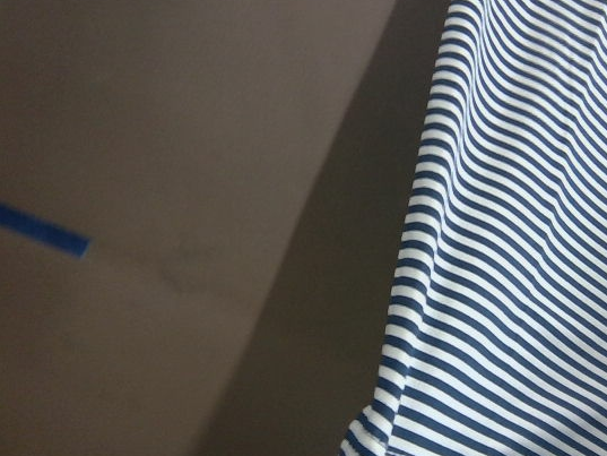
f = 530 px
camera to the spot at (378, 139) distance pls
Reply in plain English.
Along the camera's viewing axis, the spot at (378, 139) is 247 millimetres out.
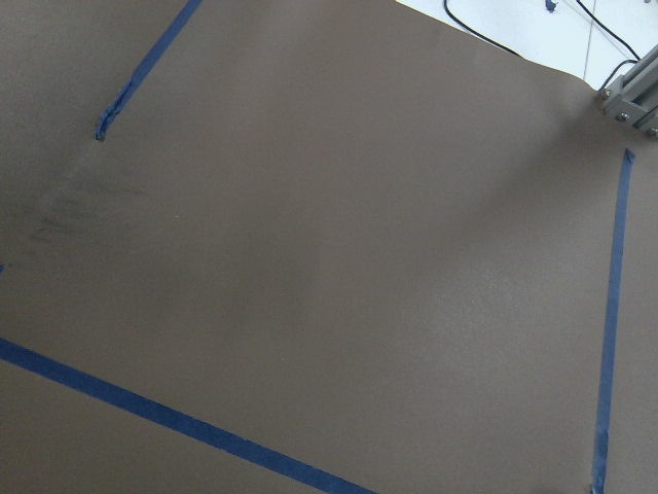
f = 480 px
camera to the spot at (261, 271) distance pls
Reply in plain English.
Along the camera's viewing axis, the spot at (261, 271) is 318 millimetres out.
